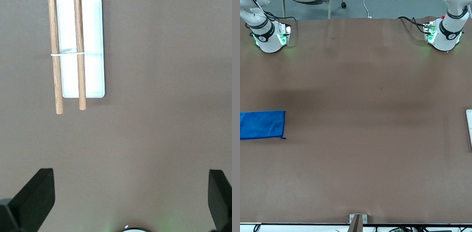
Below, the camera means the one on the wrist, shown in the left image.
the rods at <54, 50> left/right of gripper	left
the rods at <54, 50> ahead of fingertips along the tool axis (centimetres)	37.3
